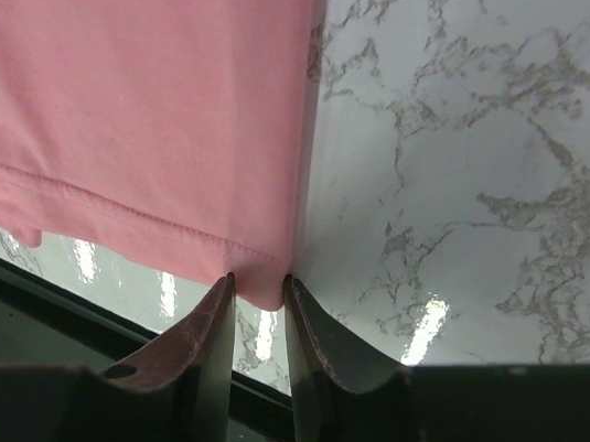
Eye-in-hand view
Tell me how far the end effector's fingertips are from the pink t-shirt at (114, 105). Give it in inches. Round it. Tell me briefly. The gap is 3 in.
